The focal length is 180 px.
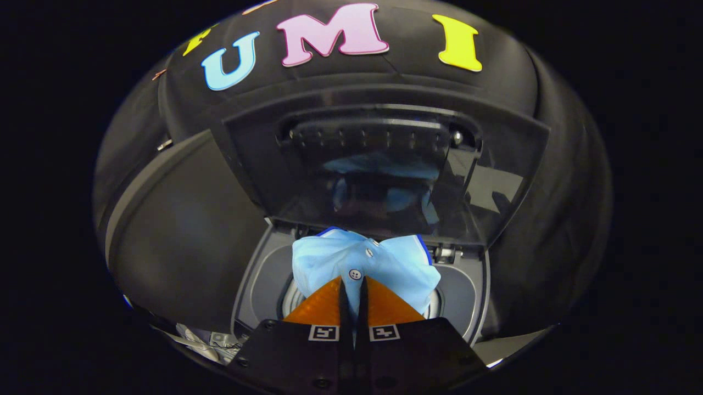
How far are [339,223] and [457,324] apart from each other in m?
0.246

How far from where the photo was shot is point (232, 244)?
0.892 feet

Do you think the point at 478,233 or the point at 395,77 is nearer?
the point at 478,233

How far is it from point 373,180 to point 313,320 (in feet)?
0.498

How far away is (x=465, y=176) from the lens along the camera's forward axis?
15.1 centimetres

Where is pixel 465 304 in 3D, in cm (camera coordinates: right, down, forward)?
(15.4, 15.9, 17.9)

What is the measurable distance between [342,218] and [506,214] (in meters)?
0.212

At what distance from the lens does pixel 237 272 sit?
0.273 m

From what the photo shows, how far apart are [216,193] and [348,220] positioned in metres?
0.229

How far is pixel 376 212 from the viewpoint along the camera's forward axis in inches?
8.32

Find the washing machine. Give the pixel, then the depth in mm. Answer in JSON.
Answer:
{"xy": [258, 286], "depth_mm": 226}

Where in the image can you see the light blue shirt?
[368, 263]

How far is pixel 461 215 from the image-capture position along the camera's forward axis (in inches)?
7.19

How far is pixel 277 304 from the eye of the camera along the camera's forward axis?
241 mm

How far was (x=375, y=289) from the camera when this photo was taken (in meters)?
0.113

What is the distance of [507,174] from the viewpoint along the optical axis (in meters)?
0.132

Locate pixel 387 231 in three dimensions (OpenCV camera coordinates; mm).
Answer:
(41, 40, 230)

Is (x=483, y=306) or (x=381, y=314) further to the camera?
(x=483, y=306)
